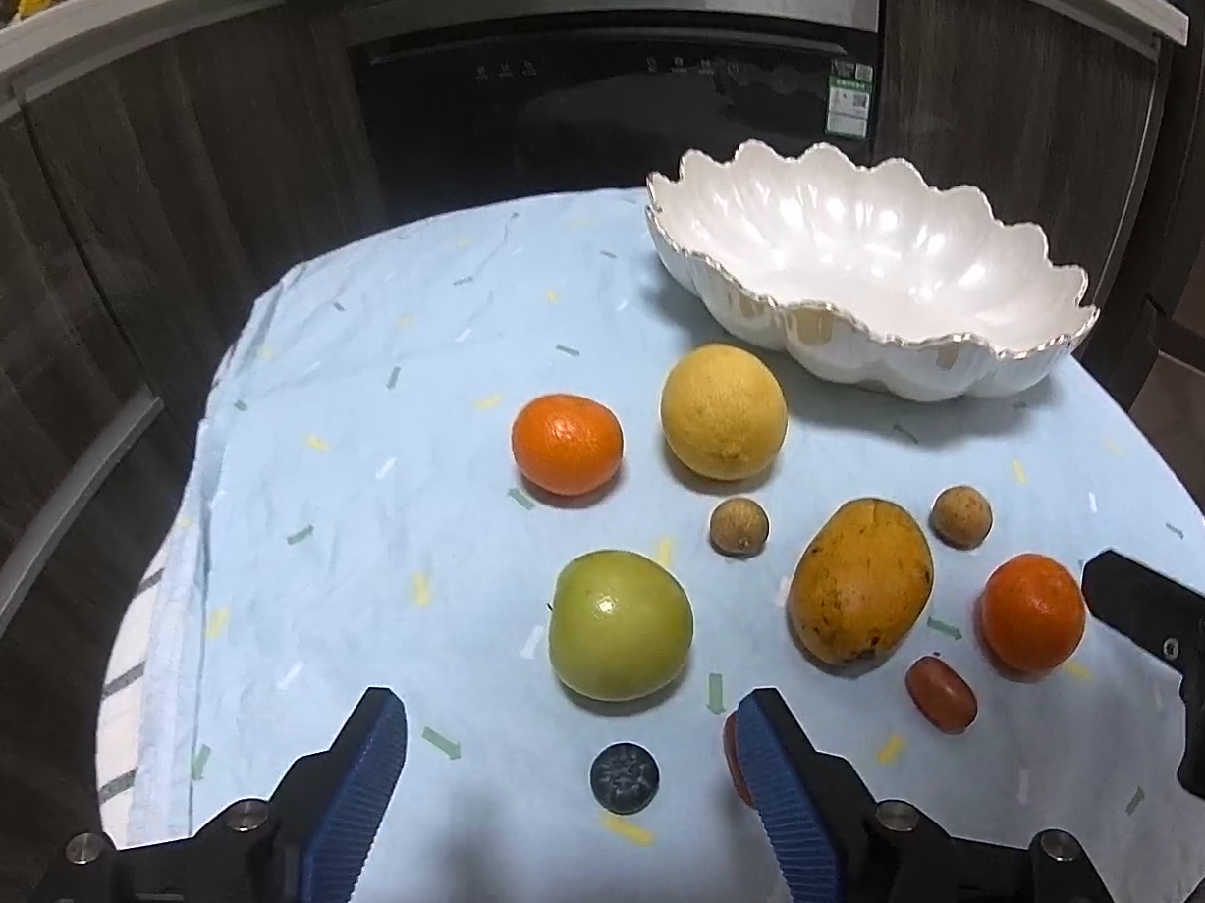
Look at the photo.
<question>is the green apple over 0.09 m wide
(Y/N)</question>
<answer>N.</answer>
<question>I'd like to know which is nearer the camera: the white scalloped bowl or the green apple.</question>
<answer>The green apple.</answer>
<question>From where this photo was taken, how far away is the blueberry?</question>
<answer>0.172 m.</answer>
